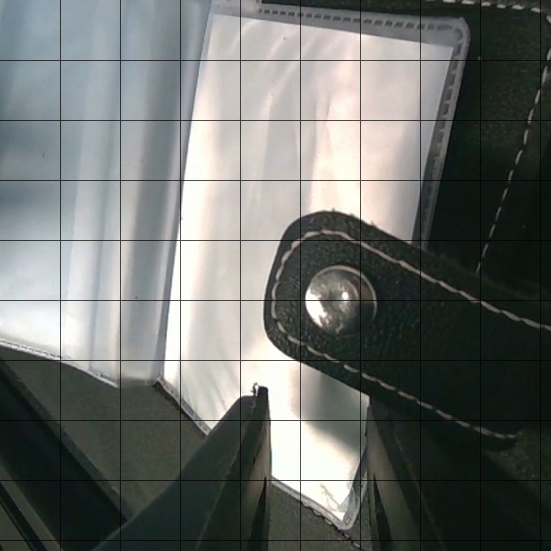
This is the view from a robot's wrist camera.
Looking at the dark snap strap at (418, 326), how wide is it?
0.8 inches
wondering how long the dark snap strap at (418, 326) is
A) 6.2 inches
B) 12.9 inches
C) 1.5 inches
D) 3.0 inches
C
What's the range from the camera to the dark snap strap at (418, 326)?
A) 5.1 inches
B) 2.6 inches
B
